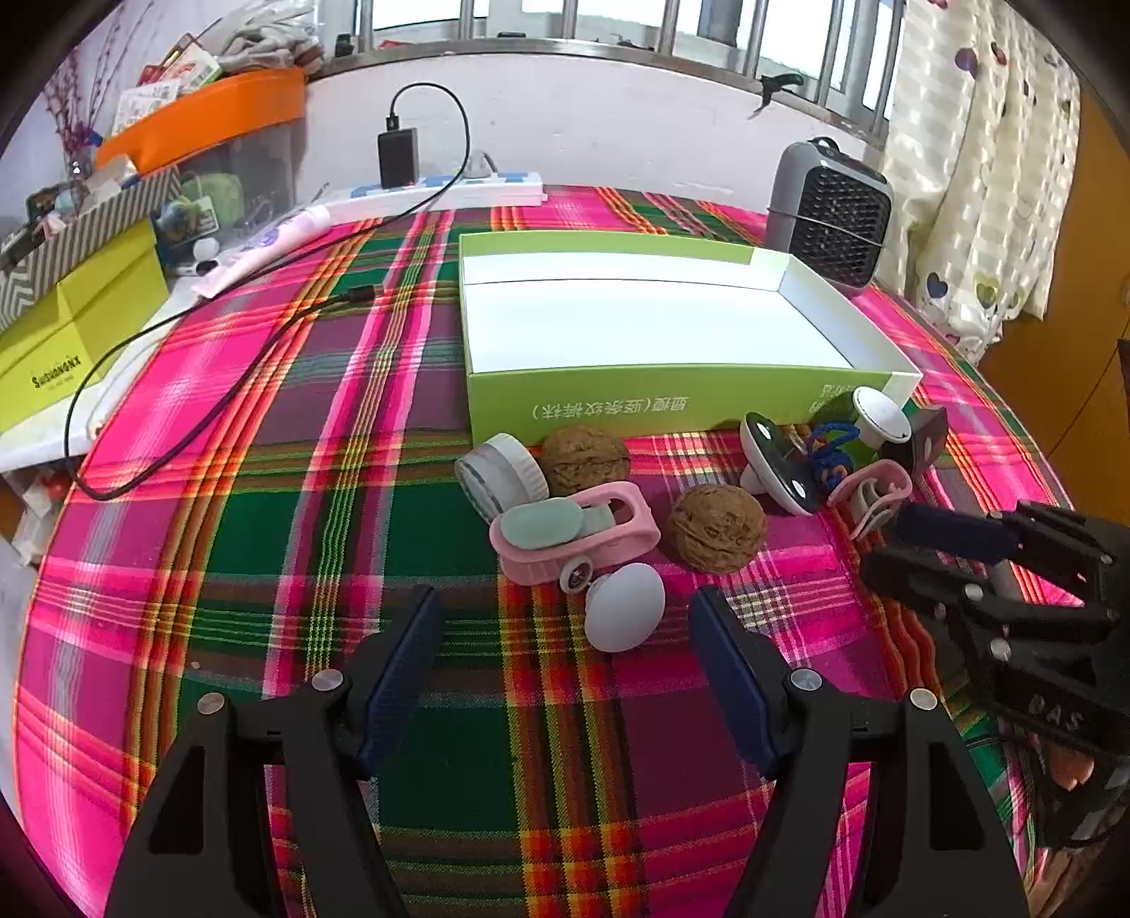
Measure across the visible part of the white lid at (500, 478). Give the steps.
Physical size ≈ 2.1 cm
Edge pixels: (481, 443), (516, 506)
Size in pixels = √((516 - 481)² + (506 - 443)²) = 72 px
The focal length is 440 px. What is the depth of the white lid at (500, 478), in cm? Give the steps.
Depth = focal length · physical size / size in pixels = 440 · 2.1 / 72 = 12.8 cm
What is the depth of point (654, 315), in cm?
23.5
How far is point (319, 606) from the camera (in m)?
0.116
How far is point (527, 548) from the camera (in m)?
0.114
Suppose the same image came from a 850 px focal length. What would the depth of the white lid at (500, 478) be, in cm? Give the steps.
Depth = focal length · physical size / size in pixels = 850 · 2.1 / 72 = 24.8 cm
